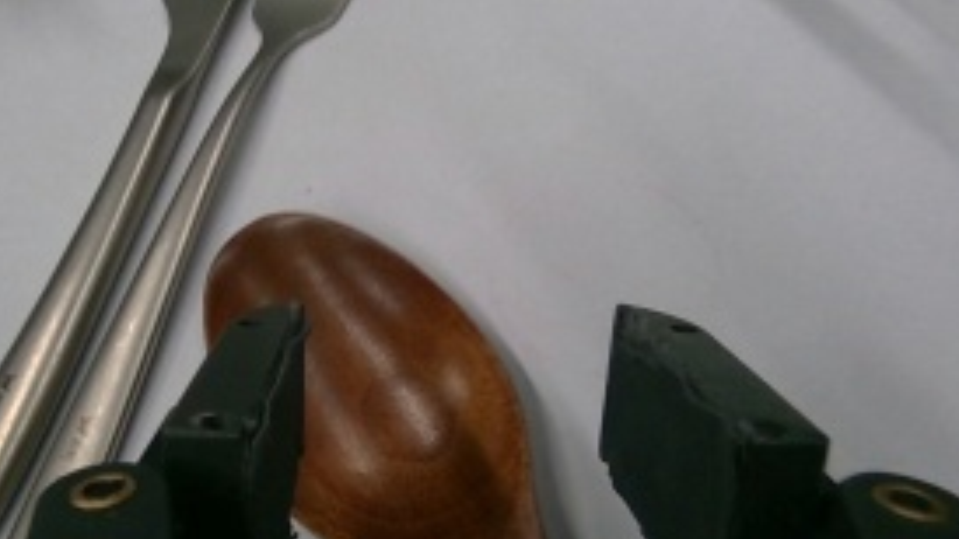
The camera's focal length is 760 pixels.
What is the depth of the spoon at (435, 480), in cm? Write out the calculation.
True size ≈ 3.1 cm
Edge pixels: (322, 538), (528, 433)
Apparent size = sqrt((528 - 322)^2 + (538 - 433)^2) = 231 px
Depth = focal length * true size / apparent size = 760 * 3.1 / 231 = 10.2 cm
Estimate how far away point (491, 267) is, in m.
0.14
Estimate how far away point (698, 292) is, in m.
0.13
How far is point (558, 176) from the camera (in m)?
0.14
